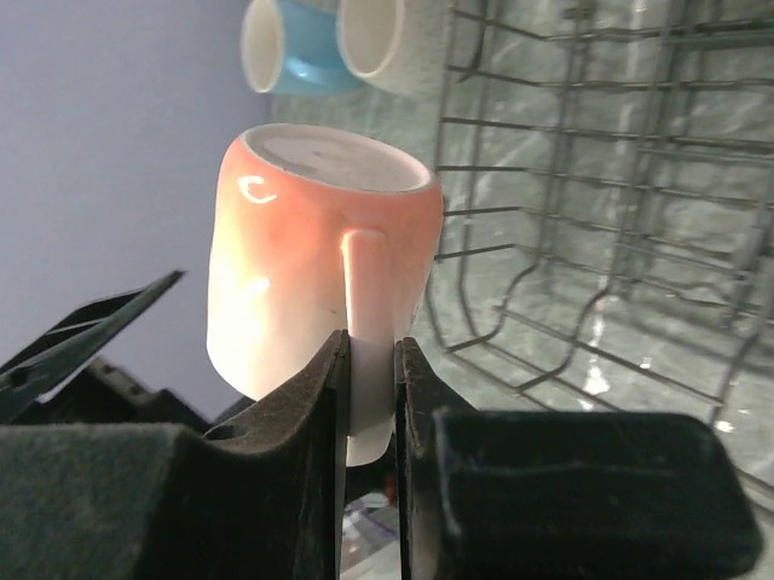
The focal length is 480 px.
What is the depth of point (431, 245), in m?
0.17
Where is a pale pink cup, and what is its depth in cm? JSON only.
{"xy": [329, 214], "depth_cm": 14.5}
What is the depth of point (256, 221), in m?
0.15
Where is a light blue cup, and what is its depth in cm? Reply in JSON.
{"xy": [292, 57], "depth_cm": 41.1}
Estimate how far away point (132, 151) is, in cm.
59.6
